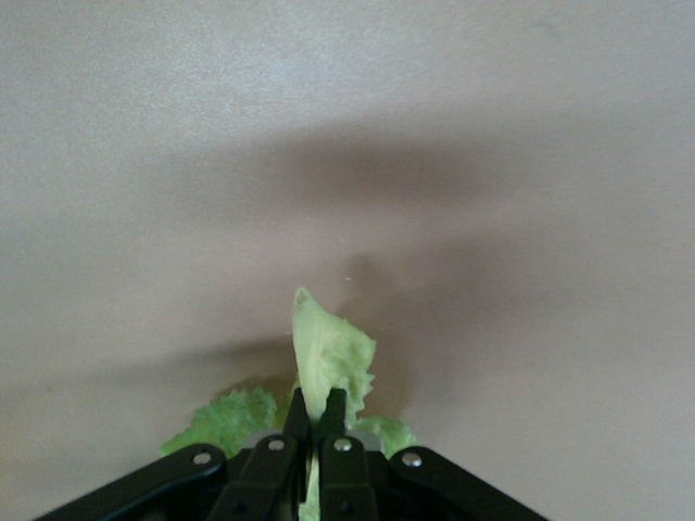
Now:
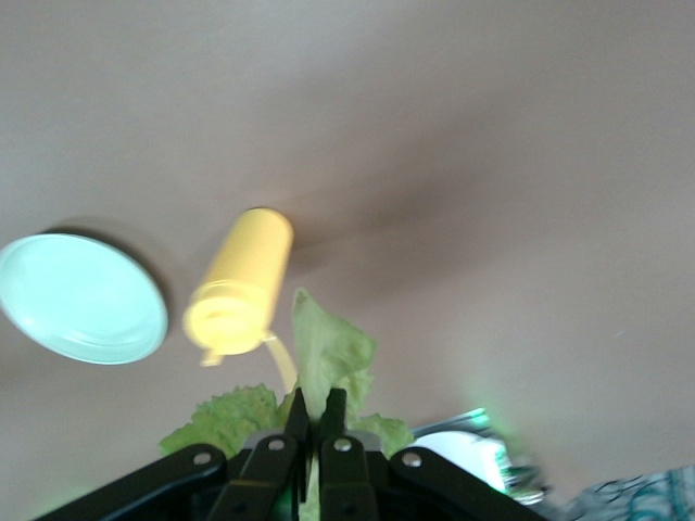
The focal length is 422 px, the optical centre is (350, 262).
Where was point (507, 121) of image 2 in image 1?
[445, 434]
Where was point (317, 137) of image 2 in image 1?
[42, 366]
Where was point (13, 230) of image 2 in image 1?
out of view
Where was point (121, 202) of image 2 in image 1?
out of view
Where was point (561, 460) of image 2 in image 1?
out of view
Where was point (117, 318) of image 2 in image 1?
out of view
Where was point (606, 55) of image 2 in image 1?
[651, 373]
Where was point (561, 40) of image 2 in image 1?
[578, 326]
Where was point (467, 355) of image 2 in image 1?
out of view
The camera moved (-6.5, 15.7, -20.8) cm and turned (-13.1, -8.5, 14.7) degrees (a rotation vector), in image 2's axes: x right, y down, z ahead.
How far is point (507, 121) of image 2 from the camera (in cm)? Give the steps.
In image 1: (445, 434)
Lens distortion: small
Without the rotation = (445, 434) rotated by (13.1, 8.5, -14.7) degrees = (534, 299)
Parallax in y = 299 - 121 = 178 px
Pixels from centre = 299 - 262 = 37 px
Depth = (focal length · move down - pixels from centre · move ahead) / parallax = (422 · 15.7 - 37 · (-20.8)) / 178 = (6625.4 - (-769.6)) / 178 = 7395 / 178 = 41.5 cm
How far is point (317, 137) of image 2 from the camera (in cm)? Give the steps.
In image 1: (42, 366)
Lens distortion: small
Without the rotation = (42, 366) rotated by (13.1, 8.5, -14.7) degrees = (159, 321)
Parallax in y = 321 - 137 = 184 px
Pixels from centre = 321 - 262 = 59 px
Depth = (focal length · move down - pixels from centre · move ahead) / parallax = (422 · 15.7 - 59 · (-20.8)) / 184 = (6625.4 - (-1227.2)) / 184 = 7852.6 / 184 = 42.7 cm
